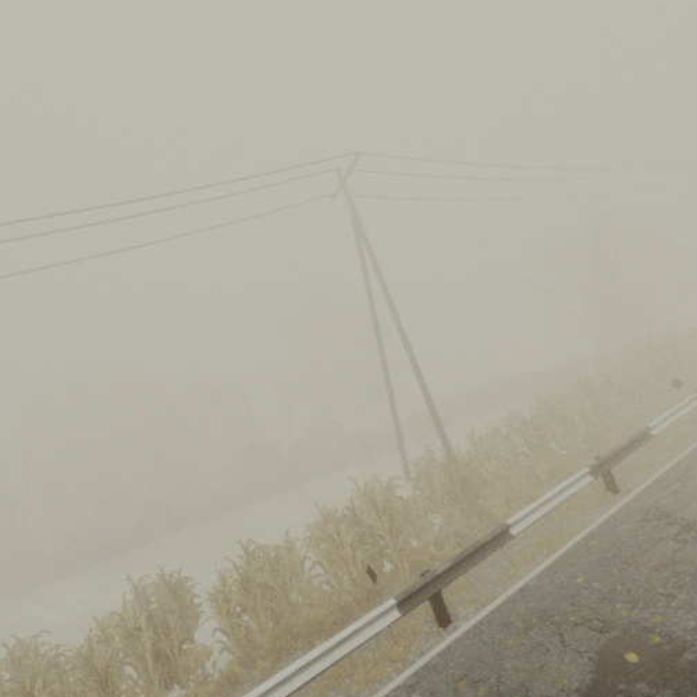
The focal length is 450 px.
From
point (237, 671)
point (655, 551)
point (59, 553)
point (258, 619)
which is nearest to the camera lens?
point (655, 551)

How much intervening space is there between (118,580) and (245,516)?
6982mm

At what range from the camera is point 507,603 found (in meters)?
6.57

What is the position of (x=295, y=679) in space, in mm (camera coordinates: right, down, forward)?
(-674, 4257, 5578)

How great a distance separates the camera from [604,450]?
1231 cm

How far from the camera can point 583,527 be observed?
8.25 m

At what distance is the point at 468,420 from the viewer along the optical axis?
3091cm

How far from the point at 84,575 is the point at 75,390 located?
28064mm

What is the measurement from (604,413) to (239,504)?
2267cm

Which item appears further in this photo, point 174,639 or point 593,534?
point 174,639

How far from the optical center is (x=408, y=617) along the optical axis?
7.50 meters

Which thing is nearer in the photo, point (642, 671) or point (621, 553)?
point (642, 671)

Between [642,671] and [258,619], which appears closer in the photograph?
[642,671]

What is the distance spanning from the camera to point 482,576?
26.3ft

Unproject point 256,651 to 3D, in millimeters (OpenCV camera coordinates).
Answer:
(-1644, 5472, 7850)

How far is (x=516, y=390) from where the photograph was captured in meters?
30.6

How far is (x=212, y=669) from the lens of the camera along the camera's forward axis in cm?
907

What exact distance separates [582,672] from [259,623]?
580cm

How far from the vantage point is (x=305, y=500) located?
80.6 ft

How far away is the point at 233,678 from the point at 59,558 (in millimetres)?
26077

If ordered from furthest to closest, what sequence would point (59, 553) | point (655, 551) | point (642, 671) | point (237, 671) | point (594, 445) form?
point (59, 553) → point (594, 445) → point (237, 671) → point (655, 551) → point (642, 671)

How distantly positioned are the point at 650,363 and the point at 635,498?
10.3 m
